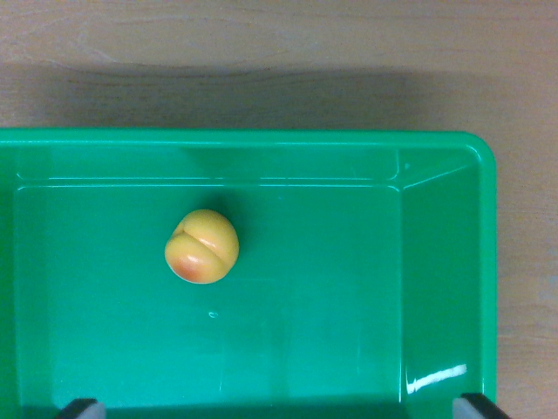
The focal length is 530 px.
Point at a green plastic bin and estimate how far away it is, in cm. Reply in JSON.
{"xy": [445, 227], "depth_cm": 41.4}
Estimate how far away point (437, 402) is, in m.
0.13
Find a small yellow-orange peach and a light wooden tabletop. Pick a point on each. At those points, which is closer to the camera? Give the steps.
Small yellow-orange peach: at (201, 246), depth ≈ 42.9 cm
Light wooden tabletop: at (279, 52), depth ≈ 48.2 cm
Compare the depths: 42.9 < 48.2
Closer to the camera: small yellow-orange peach
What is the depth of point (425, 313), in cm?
44.8
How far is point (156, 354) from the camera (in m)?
0.48
